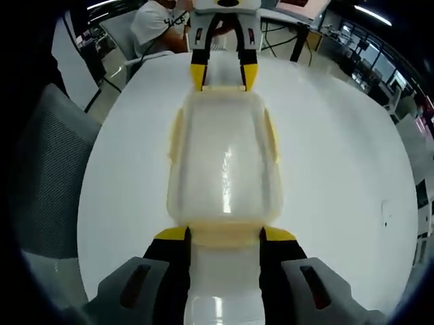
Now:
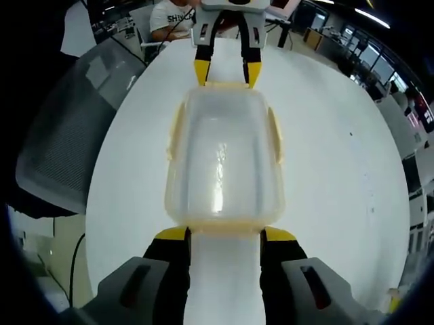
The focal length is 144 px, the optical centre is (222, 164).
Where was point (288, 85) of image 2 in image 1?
[333, 169]
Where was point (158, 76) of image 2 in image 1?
[110, 164]
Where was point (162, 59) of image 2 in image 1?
[121, 110]
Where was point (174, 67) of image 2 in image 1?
[134, 136]
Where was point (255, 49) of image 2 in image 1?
moved
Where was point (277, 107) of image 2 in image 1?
[314, 243]
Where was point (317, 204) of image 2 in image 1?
out of view
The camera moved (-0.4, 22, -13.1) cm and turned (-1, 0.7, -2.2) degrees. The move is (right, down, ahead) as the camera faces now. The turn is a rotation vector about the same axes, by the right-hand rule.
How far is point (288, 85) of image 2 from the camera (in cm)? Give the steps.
Match in image 1: (333, 169)
Lens distortion: too large to triangulate
Depth ≈ 30.9 cm
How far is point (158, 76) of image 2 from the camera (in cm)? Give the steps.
Match in image 1: (110, 164)
Lens distortion: too large to triangulate
Depth ≈ 29.8 cm
